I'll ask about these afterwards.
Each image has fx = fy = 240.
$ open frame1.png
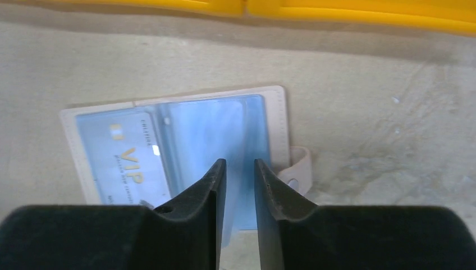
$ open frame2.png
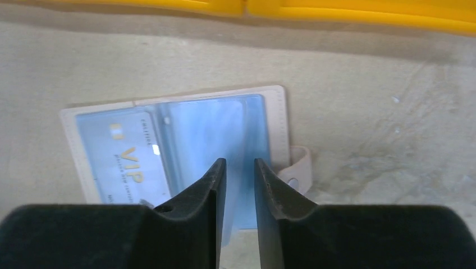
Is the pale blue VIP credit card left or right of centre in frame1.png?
left
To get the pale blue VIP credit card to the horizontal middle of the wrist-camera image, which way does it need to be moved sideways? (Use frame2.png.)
right
